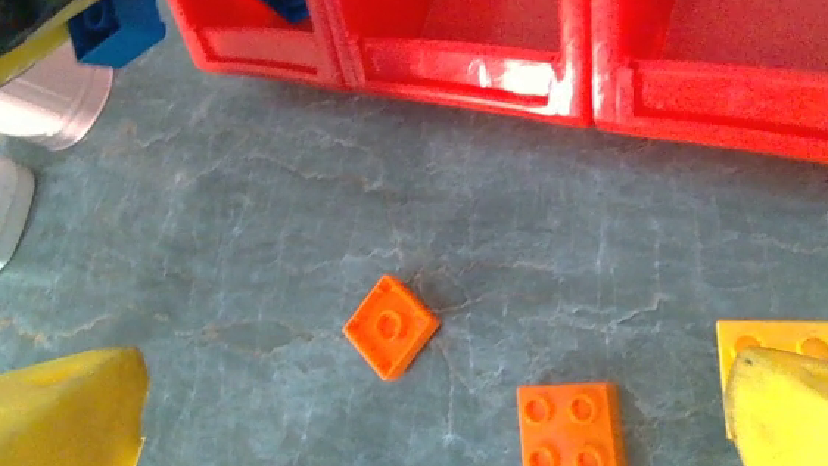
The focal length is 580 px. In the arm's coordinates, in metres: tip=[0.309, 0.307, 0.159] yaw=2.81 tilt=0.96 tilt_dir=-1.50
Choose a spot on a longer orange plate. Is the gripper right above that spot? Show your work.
Longer orange plate: at (573, 447)
Going straight down, the gripper lands at: (621, 389)
Error right in the image ≈ -0.015 m
Error up in the image ≈ -0.018 m
Image right, in the arm's axes = (cos(yaw), sin(yaw)) = (cos(2.81), sin(2.81)) = (-0.946, 0.326)
Image up, in the arm's axes = (-sin(yaw), cos(yaw)) = (-0.326, -0.946)
Move = error right × image right + error up × image up = -0.015 × (-0.946, 0.326) + (-0.018) × (-0.326, -0.946) = (0.020, 0.012) m
Target = tip + move = (0.309, 0.307) + (0.020, 0.012) = (0.329, 0.319) m
Distance to move = √(0.020² + 0.012²) = 0.023 m
Lined up (within 0.02 m)? 0.023 ≥ 0.02, so no
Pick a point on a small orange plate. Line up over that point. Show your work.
Small orange plate: at (391, 326)
Going straight down, the gripper lands at: (621, 389)
Error right in the image ≈ -0.094 m
Error up in the image ≈ 0.027 m
Image right, in the arm's axes = (cos(yaw), sin(yaw)) = (cos(2.81), sin(2.81)) = (-0.946, 0.326)
Image up, in the arm's axes = (-sin(yaw), cos(yaw)) = (-0.326, -0.946)
Move = error right × image right + error up × image up = -0.094 × (-0.946, 0.326) + 0.027 × (-0.326, -0.946) = (0.080, -0.056) m
Target = tip + move = (0.309, 0.307) + (0.080, -0.056) = (0.389, 0.251) m
Distance to move = √(0.080² + (-0.056)²) = 0.098 m
Lined up before the move (within 0.02 m)? 0.098 ≥ 0.02, so no
